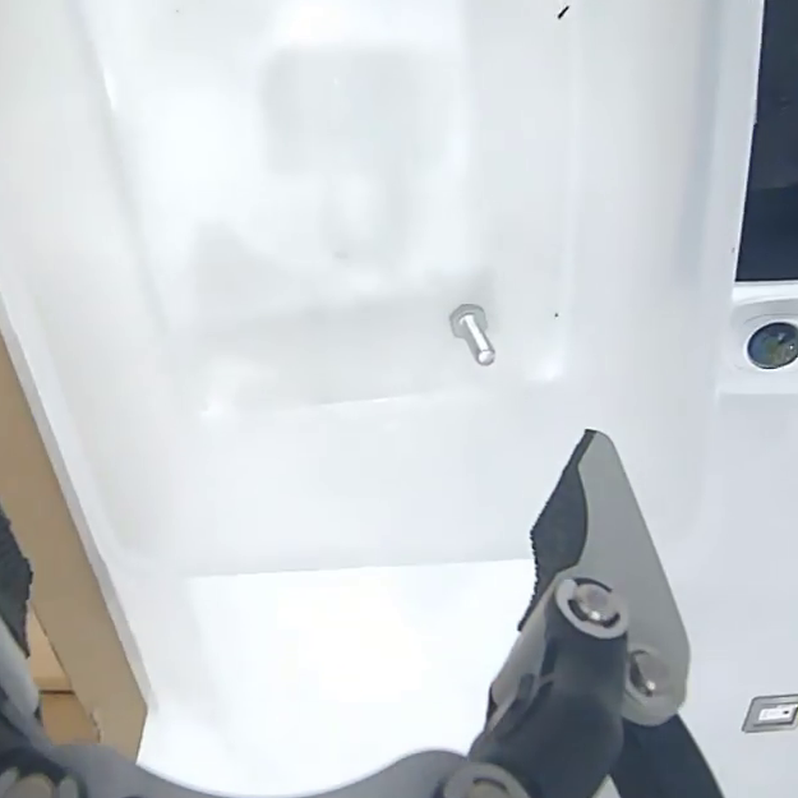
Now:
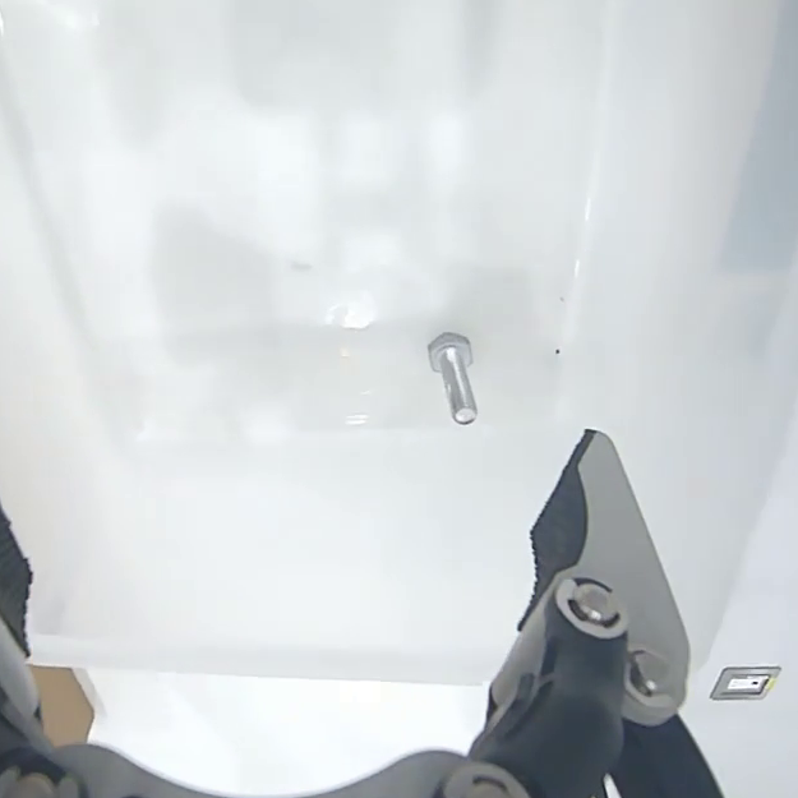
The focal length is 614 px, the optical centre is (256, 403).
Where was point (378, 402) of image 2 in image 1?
[408, 370]
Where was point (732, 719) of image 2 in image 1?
[765, 749]
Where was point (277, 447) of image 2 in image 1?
[323, 417]
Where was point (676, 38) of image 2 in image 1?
[622, 62]
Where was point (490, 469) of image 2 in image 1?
[506, 425]
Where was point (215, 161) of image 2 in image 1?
[273, 173]
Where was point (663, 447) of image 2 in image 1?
[650, 396]
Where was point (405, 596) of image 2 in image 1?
[438, 557]
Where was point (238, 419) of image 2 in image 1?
[289, 392]
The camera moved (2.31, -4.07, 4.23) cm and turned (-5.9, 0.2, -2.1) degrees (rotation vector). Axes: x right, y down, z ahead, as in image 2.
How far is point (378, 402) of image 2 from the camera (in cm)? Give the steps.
Match in image 1: (408, 370)
Lens distortion: small
Without the rotation = (408, 370) rotated by (5.9, -0.2, 2.1) degrees = (410, 312)
Disparity in y = 312 − 402 = -90 px
Pixels from centre = 312 − 403 = -91 px
Depth = (focal length × move down − pixels from centre × move ahead) / disparity = (614 × (-4.07) − (-91) × 4.23) / (-90) = (-2498.98 − (-384.93)) / (-90) = -2114.05 / (-90) = 23.5 cm
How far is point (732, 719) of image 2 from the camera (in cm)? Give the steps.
Match in image 1: (765, 749)
Lens distortion: too large to triangulate
Estimated depth ≈ 166.6 cm
